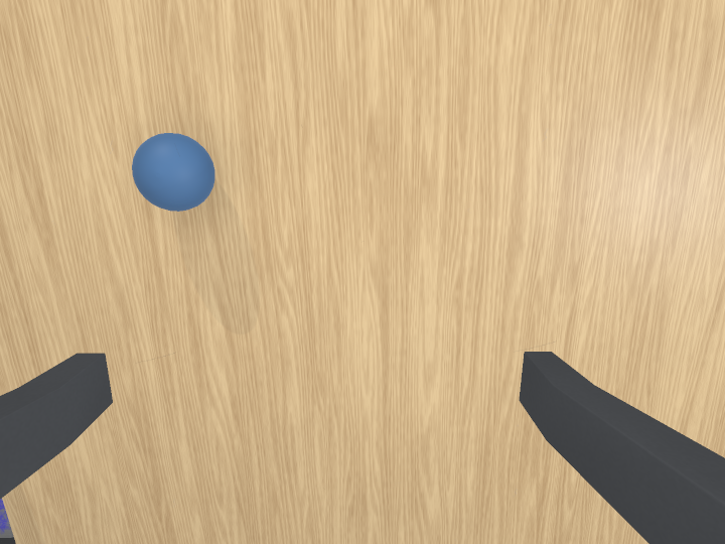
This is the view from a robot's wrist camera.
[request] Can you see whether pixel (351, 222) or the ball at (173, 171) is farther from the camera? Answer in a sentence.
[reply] In this photo, of pixel (351, 222) and the ball at (173, 171), the more distant one is pixel (351, 222).
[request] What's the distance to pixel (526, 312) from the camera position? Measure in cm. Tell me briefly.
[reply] The distance from the camera to pixel (526, 312) is 39 cm.
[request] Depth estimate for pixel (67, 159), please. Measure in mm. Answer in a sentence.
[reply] In this image, the depth of pixel (67, 159) is roughly 347 mm.
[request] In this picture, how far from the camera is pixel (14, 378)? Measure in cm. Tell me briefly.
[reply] Along the camera's viewing axis, pixel (14, 378) is 40 cm out.
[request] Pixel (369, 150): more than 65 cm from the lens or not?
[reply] No.
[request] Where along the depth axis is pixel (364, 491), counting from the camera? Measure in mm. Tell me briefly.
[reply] Pixel (364, 491) is at a depth of 437 mm.
